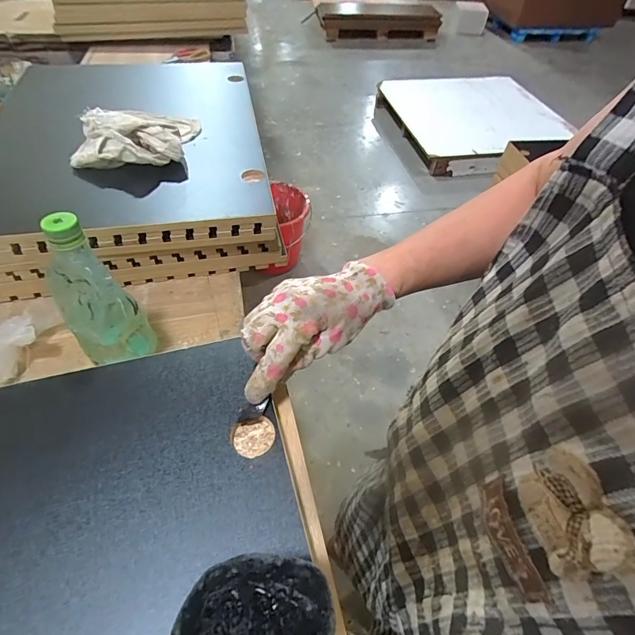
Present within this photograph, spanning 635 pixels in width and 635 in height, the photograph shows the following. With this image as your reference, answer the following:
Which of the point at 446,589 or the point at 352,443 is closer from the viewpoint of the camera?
the point at 446,589

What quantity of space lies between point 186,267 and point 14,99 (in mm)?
527

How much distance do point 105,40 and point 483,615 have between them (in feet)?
5.093

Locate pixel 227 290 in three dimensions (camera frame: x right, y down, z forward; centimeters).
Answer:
(-13.4, -4.0, 57.8)

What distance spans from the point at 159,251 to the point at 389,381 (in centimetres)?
101.2

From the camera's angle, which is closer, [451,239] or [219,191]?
[451,239]

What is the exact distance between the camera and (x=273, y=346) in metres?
0.306

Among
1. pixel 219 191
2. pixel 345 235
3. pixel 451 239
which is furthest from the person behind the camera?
pixel 345 235

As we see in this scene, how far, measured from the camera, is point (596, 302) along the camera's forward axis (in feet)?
0.582

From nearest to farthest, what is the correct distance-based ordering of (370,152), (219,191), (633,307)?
(633,307), (219,191), (370,152)

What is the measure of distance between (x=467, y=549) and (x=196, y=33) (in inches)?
58.60

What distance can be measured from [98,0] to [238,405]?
1395mm

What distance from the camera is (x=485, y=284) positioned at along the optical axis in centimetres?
27.7

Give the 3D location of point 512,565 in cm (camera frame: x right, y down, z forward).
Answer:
(9.0, 11.5, 18.1)

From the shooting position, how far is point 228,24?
1230mm

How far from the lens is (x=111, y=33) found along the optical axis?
45.53 inches

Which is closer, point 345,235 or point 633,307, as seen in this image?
point 633,307

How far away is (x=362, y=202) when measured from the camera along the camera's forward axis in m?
2.051

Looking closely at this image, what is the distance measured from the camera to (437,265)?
352 millimetres

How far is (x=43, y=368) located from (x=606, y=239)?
56.8 centimetres

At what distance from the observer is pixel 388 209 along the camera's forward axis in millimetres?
2051

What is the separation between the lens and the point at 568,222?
0.726 feet

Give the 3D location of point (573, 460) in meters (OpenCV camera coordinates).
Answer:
(0.099, 0.055, 0.150)
